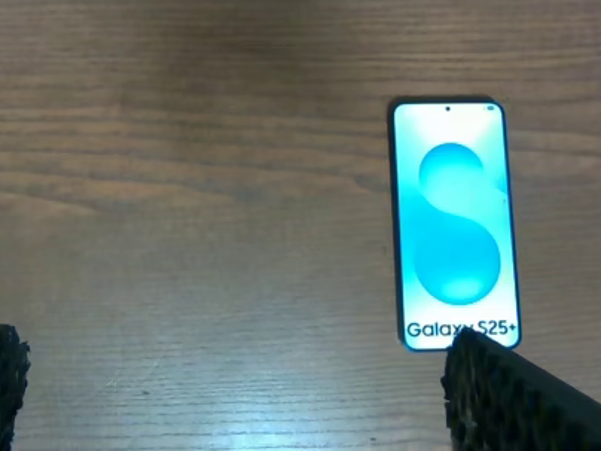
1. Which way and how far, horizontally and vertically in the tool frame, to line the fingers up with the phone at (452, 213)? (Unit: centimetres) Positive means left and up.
-13.5, -7.9
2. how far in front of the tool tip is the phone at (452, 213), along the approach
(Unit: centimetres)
19.5
